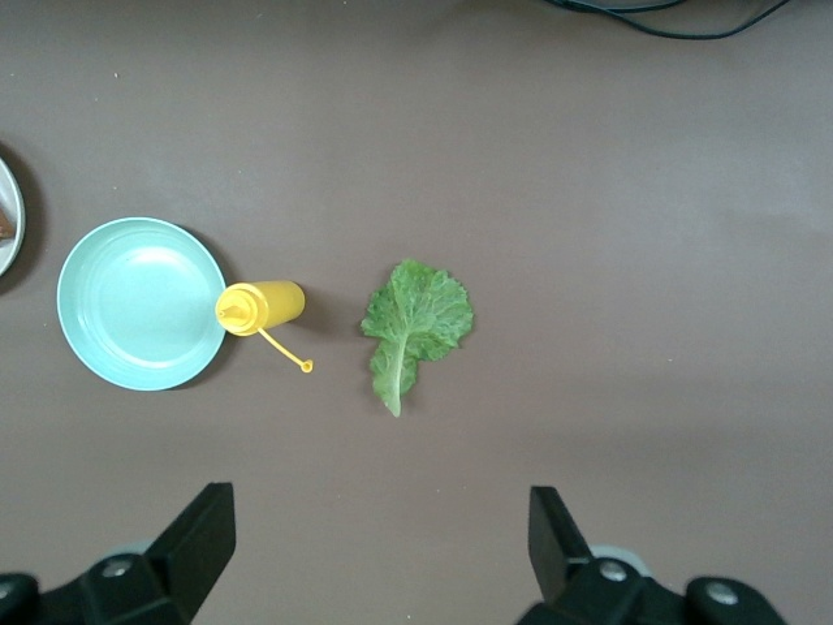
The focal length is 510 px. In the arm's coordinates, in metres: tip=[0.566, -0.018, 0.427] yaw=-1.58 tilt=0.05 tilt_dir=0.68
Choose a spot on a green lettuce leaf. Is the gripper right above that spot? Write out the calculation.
Green lettuce leaf: pixel (421, 315)
Spot straight below the gripper: (419, 340)
Gap right in the image ≈ 0.002 m
Gap up in the image ≈ 0.029 m
Image right, in the arm's axes = (cos(yaw), sin(yaw)) = (cos(-1.58), sin(-1.58)) = (-0.009, -1.000)
Image up, in the arm's axes = (-sin(yaw), cos(yaw)) = (1.000, -0.009)
Move = gap right × image right + gap up × image up = 0.002 × (-0.009, -1.000) + 0.029 × (1.000, -0.009) = (0.029, -0.002) m
Target = tip + move = (0.566, -0.018) + (0.029, -0.002) = (0.595, -0.020) m
Length of the move = √(0.029² + (-0.002)²) = 0.029 m
Lined up (within 0.02 m)? 0.029 ≥ 0.02, so no
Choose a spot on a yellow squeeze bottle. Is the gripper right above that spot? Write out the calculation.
Yellow squeeze bottle: pixel (250, 309)
Spot straight below the gripper: (419, 340)
Gap right in the image ≈ -0.143 m
Gap up in the image ≈ 0.046 m
Image right, in the arm's axes = (cos(yaw), sin(yaw)) = (cos(-1.58), sin(-1.58)) = (-0.009, -1.000)
Image up, in the arm's axes = (-sin(yaw), cos(yaw)) = (1.000, -0.009)
Move = gap right × image right + gap up × image up = -0.143 × (-0.009, -1.000) + 0.046 × (1.000, -0.009) = (0.047, 0.143) m
Target = tip + move = (0.566, -0.018) + (0.047, 0.143) = (0.613, 0.125) m
Length of the move = √(0.047² + 0.143²) = 0.151 m
Lined up (within 0.02 m)? 0.151 ≥ 0.02, so no
